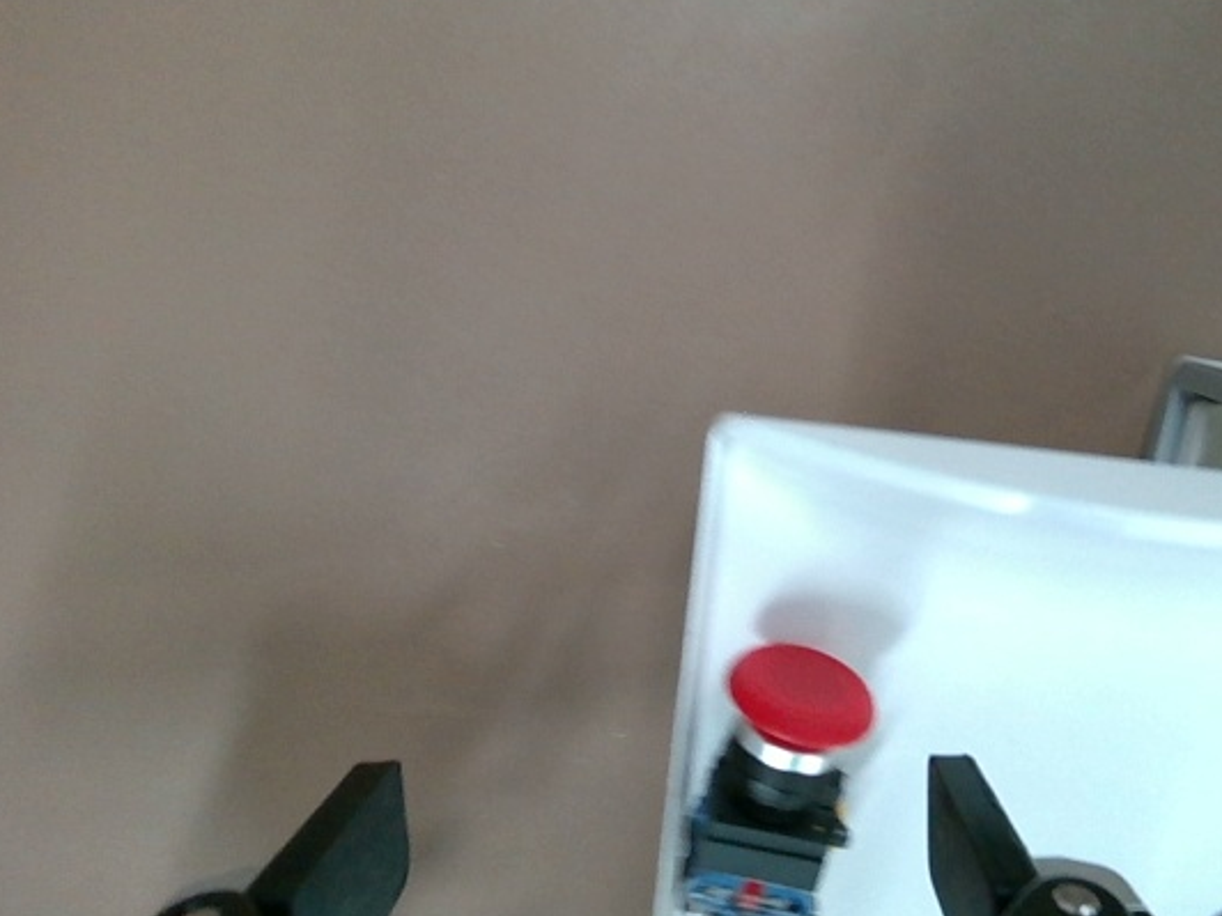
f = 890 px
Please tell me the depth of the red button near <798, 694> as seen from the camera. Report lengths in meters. 0.213
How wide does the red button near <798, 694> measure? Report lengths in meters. 0.034
